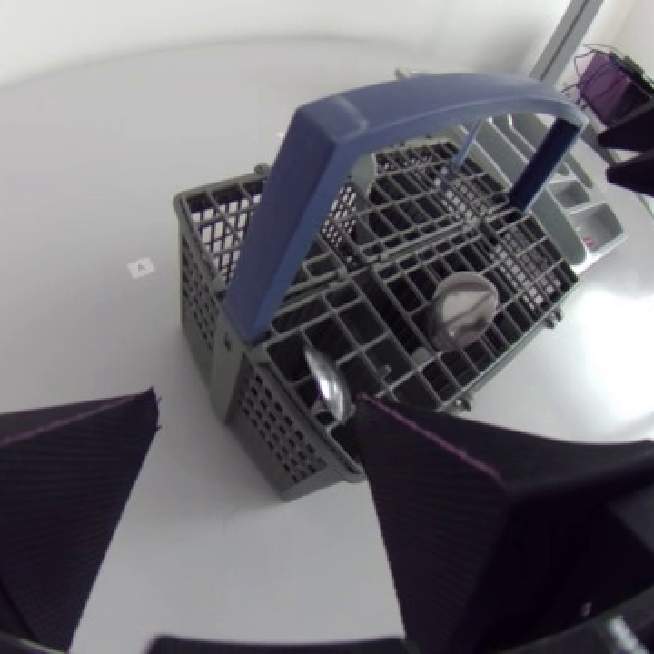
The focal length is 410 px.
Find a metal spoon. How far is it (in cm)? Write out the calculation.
Position in the image: (326, 373)
Edge pixels: (318, 350), (345, 420)
Size in pixels = sqrt((345 - 318)**2 + (420 - 350)**2) = 75 px
Physical size ~ 2.5 cm
Distance from the camera = focal length * physical size / size in pixels = 410 * 2.5 / 75 = 13.7 cm
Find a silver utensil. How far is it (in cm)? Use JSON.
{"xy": [464, 309], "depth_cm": 15.9}
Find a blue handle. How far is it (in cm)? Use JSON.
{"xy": [382, 115], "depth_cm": 9.1}
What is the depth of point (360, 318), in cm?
17.0
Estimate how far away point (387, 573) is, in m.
0.213
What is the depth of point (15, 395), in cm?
22.7
